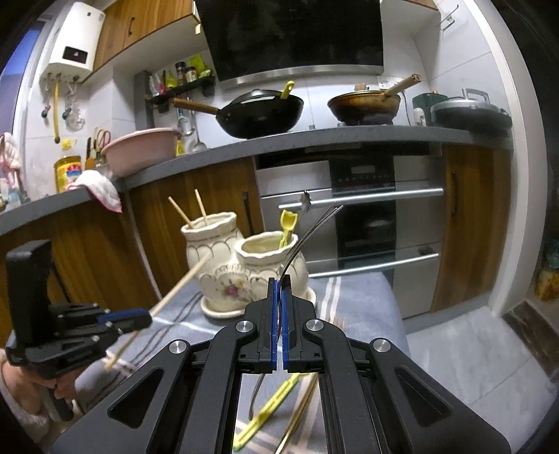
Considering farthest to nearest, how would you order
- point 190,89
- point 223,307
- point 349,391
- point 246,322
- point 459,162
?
point 190,89 > point 459,162 > point 223,307 > point 246,322 > point 349,391

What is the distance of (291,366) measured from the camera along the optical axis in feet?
0.222

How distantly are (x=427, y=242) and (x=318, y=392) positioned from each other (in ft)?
2.056

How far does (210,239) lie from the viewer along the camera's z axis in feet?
0.880

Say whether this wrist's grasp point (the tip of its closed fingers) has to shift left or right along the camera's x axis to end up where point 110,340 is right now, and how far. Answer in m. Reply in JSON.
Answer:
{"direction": "left", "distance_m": 0.150}

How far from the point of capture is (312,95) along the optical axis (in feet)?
3.228

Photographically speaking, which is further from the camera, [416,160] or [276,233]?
[416,160]

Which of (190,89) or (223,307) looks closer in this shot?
(223,307)

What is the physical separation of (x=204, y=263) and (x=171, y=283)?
1.848 ft

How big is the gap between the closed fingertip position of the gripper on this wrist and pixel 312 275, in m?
0.521

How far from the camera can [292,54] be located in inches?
32.25

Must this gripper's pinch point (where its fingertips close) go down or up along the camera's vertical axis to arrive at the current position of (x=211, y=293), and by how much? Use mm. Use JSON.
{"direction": "down", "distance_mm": 52}

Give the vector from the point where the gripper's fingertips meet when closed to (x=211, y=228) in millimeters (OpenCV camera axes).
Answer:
(-88, -39, 134)

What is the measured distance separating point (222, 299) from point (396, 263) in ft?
1.719

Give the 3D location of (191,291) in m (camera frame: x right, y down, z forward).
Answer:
(-0.184, 0.125, 0.407)

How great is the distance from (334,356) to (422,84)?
148.6 cm

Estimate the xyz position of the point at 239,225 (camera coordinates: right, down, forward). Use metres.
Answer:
(-0.120, -0.014, 0.620)

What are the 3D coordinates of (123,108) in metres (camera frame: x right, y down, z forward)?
(-0.915, -0.714, 0.857)

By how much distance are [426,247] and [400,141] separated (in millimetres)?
355

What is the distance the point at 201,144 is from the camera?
3.534 ft

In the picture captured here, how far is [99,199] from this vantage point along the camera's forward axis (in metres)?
0.448

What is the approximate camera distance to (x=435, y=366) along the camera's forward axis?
519mm

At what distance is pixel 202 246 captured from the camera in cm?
26.9

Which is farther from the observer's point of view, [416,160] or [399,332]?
[416,160]

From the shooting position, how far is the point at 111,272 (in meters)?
0.515

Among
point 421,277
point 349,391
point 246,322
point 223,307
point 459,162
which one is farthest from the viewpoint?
point 421,277

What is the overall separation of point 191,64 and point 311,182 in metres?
1.016
